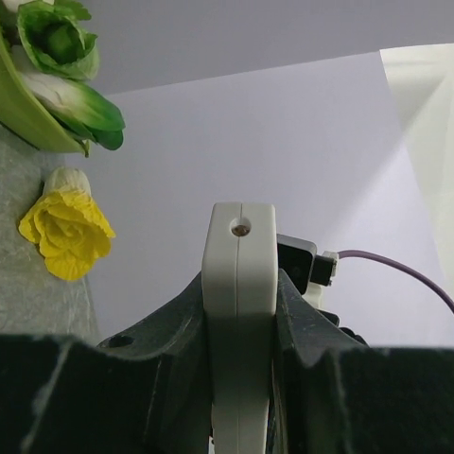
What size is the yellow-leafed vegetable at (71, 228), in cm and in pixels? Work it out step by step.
Real size ≈ 13.7 cm
Edges: (43, 191), (95, 260)
Size in the image = sqrt((95 - 43)^2 + (260 - 191)^2) = 86 px
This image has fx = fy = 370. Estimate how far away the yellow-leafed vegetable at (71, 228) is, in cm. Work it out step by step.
Depth = focal length * real size / size in the image = 370 * 13.7 / 86 = 58.9 cm
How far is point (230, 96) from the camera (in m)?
0.965
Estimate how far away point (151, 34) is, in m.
0.782
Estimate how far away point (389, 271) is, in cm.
96.7
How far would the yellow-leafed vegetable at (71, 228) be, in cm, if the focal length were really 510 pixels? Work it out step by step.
Depth = focal length * real size / size in the image = 510 * 13.7 / 86 = 81.2 cm
